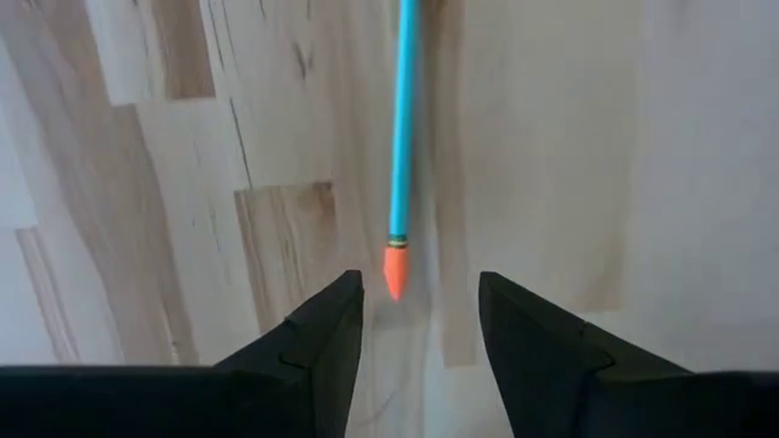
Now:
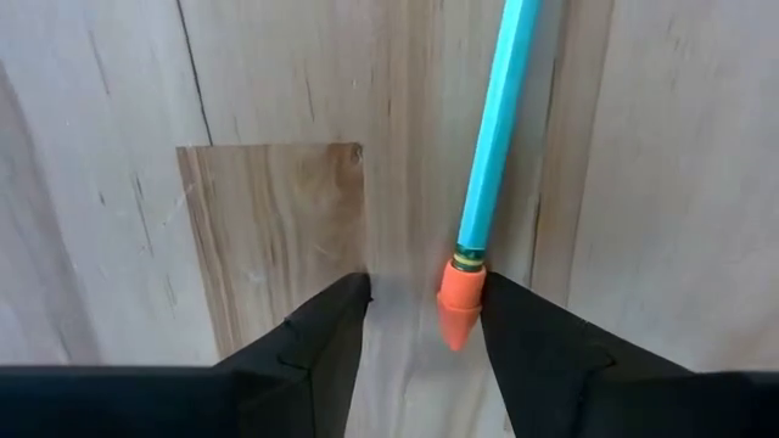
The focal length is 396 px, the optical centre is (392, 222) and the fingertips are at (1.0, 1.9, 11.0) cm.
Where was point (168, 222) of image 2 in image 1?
[228, 234]
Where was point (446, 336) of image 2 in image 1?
[391, 292]
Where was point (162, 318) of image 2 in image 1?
[224, 291]
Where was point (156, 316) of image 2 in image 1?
[221, 290]
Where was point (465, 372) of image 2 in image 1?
[412, 320]
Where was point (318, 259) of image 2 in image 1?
[312, 251]
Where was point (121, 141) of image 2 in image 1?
[205, 190]
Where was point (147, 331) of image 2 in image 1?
[215, 302]
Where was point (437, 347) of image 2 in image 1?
[390, 303]
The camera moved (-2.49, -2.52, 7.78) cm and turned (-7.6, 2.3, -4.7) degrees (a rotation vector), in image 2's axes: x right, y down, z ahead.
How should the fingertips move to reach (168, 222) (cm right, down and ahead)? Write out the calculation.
In image 1: (228, 234)
Lens distortion: small
Without the rotation = (228, 234) rotated by (7.6, -2.3, 4.7) degrees = (210, 167)
Disparity in y = 167 − 222 = -55 px
Pixels from centre = 167 − 222 = -55 px
Depth = (focal length × move down − pixels from centre × move ahead) / disparity = (396 × (-2.52) − (-55) × 7.78) / (-55) = (-997.92 − (-427.9)) / (-55) = -570.02 / (-55) = 10.4 cm
Right of the camera = (x − centre x) × depth / focal length = (168 − 392) × 10.4 / 396 = -5.9 cm
Down from the camera = (y − centre y) × depth / focal length = (222 − 222) × 10.4 / 396 = 0.0 cm
From the fingertips = (right, down, depth) − fingertips = (-5.9, 0.0, 10.4) − (1.0, 1.9, 11.0) = (-6.9, -1.9, -0.6) cm
Between the fingers? no
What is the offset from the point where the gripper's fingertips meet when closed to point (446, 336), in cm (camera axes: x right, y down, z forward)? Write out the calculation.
In image 1: (391, 292)
Lens distortion: small
Without the rotation = (391, 292) rotated by (7.6, -2.3, 4.7) degrees = (372, 238)
Disparity in y = 238 − 336 = -98 px
Pixels from centre = 238 − 222 = 16 px
Depth = (focal length × move down − pixels from centre × move ahead) / disparity = (396 × (-2.52) − 16 × 7.78) / (-98) = (-997.92 − 124.48) / (-98) = -1122.4 / (-98) = 11.5 cm
Right of the camera = (x − centre x) × depth / focal length = (446 − 392) × 11.5 / 396 = 1.6 cm
Down from the camera = (y − centre y) × depth / focal length = (336 − 222) × 11.5 / 396 = 3.3 cm
From the fingertips = (right, down, depth) − fingertips = (1.6, 3.3, 11.5) − (1.0, 1.9, 11.0) = (0.6, 1.4, 0.5) cm
Between the fingers? maybe
